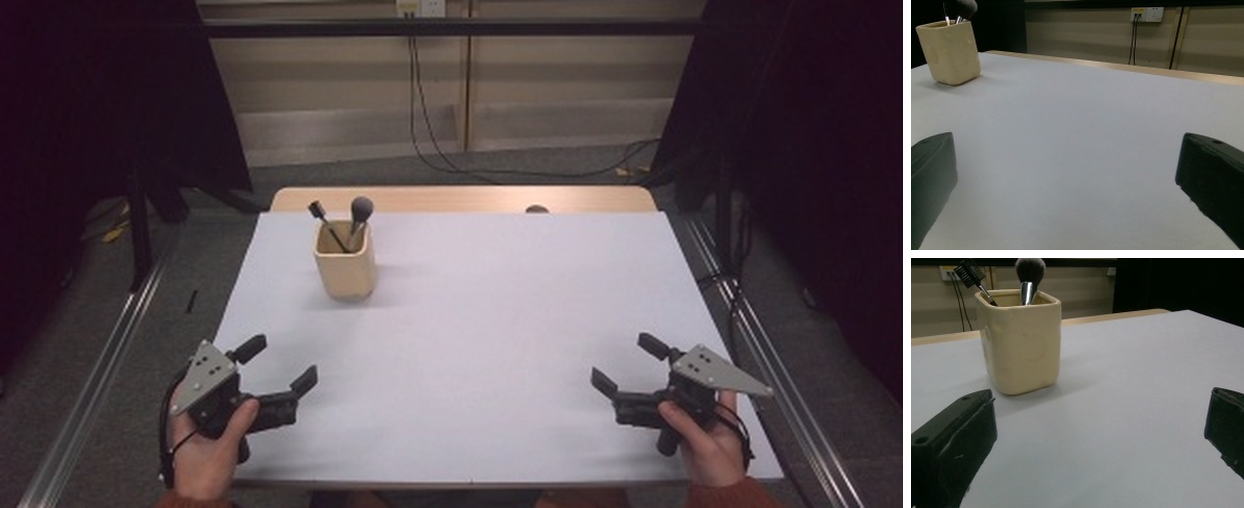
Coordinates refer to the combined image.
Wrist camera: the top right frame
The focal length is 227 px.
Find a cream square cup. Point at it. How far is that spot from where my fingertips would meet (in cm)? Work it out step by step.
Where the fingertips would meet: pixel (1062, 137), depth ≈ 11.2 cm
Cream square cup: pixel (950, 50), depth ≈ 40.6 cm
Ahead = object depth - fingertip depth = 40.6 - 11.2 = 29.4 cm
Right of the fingertips ≈ -18.0 cm
Down from the fingertips ≈ -14.0 cm
Total distance = sqrt(ahead^2 + right^2 + down^2) = sqrt(29.4^2 + (-18.0)^2 + (-14.0)^2) = 37.2 cm
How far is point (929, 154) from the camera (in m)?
0.071
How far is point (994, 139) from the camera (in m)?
0.277
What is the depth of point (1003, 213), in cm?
18.5
